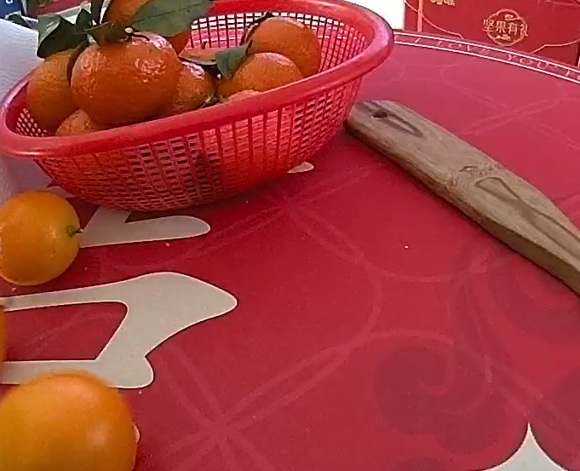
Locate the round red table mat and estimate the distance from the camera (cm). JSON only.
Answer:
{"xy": [378, 391], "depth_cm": 13.0}

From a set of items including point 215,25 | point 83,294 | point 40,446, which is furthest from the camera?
point 215,25

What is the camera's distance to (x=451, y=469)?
0.360 ft

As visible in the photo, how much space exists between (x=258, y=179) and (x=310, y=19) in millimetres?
111

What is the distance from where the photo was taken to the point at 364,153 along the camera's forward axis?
0.222 metres

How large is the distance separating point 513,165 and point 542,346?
9.9 cm

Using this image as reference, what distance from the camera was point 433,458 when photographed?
11.3 cm

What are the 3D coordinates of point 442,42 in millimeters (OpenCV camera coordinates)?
(99, -140, 340)

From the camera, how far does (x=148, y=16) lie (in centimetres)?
19.6

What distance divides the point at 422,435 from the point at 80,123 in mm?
170

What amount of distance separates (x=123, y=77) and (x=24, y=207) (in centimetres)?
5.5

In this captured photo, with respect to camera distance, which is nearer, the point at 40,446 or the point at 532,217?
the point at 40,446

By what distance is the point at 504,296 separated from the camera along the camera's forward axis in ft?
0.496

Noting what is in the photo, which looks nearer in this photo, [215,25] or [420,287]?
[420,287]

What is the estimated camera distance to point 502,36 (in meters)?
1.144

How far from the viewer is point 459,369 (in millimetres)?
132

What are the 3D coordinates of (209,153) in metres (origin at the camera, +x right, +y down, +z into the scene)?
(-0.026, -0.027, 0.169)

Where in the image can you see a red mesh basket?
(208,152)

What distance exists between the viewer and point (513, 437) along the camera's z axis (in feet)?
0.374
